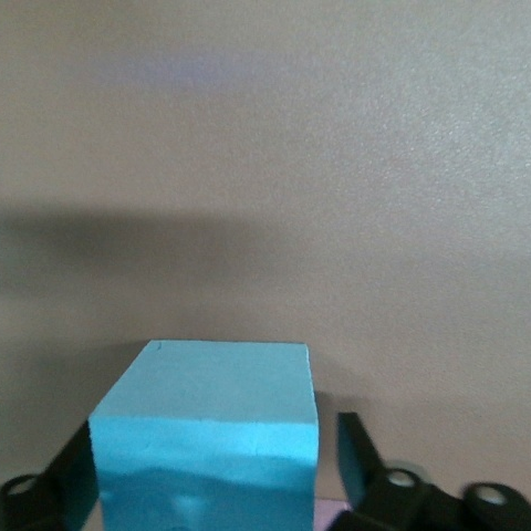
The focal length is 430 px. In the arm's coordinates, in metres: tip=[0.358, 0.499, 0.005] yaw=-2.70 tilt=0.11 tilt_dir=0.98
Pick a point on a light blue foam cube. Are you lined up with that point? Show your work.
Light blue foam cube: at (205, 430)
Spot straight below the gripper: (225, 423)
Offset right in the image ~ 0.003 m
Offset up in the image ~ 0.027 m
Image right, in the arm's axes = (cos(yaw), sin(yaw)) = (cos(-2.70), sin(-2.70)) = (-0.904, -0.427)
Image up, in the arm's axes = (-sin(yaw), cos(yaw)) = (0.427, -0.904)
Move = offset right * image right + offset up * image up = 0.003 * (-0.904, -0.427) + 0.027 * (0.427, -0.904) = (0.009, -0.026) m
Goal = tip + move = (0.358, 0.499) + (0.009, -0.026) = (0.367, 0.473) m
Distance to move = sqrt(0.009**2 + (-0.026)**2) = 0.028 m
Lined up (within 0.02 m)? 0.028 >= 0.02, so no
